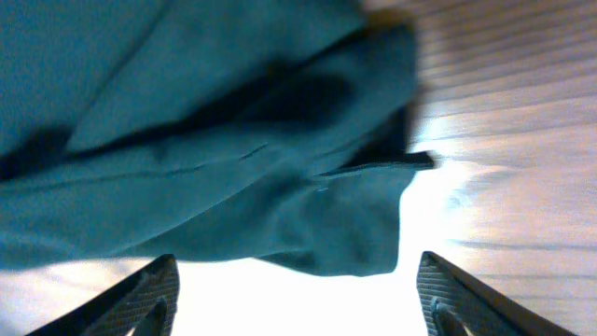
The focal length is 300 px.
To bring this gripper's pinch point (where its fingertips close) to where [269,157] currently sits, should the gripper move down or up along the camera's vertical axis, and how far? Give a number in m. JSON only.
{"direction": "up", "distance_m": 0.039}

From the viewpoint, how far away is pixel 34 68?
167 mm

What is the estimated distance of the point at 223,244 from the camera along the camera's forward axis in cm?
18.8

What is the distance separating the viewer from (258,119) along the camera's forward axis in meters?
0.15

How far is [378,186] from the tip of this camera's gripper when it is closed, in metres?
0.07

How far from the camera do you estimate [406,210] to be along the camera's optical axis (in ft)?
0.54

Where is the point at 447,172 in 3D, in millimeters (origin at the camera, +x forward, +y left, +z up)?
(148, -74, -3)

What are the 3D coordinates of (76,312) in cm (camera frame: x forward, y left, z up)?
(6.3, 4.6, -3.1)

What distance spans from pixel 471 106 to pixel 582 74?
39mm

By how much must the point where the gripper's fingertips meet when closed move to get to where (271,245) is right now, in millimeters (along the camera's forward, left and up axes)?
(82, 14, -12)

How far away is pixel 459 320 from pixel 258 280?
0.17 metres

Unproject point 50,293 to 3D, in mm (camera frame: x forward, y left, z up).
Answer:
(293, 240, -124)

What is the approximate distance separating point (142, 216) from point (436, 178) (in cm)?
17.2

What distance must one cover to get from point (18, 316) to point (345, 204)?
0.40 meters

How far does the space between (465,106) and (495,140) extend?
22 millimetres

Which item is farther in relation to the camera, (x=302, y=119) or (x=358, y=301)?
(x=358, y=301)

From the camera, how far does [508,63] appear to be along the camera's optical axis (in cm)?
12.0

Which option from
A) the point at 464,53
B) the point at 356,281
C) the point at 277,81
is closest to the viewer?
the point at 464,53

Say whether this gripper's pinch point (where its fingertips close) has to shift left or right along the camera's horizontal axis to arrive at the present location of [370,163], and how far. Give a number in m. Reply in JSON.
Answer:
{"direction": "right", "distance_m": 0.035}

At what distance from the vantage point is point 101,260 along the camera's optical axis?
0.25m

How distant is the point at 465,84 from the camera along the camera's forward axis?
12.7 cm

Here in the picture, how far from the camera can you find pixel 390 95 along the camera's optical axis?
13.0 cm

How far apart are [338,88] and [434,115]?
4.6 cm

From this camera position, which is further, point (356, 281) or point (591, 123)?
point (356, 281)

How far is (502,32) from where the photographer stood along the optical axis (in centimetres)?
11.5

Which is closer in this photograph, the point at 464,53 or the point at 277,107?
the point at 464,53

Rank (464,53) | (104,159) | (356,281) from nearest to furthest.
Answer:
(464,53) < (104,159) < (356,281)
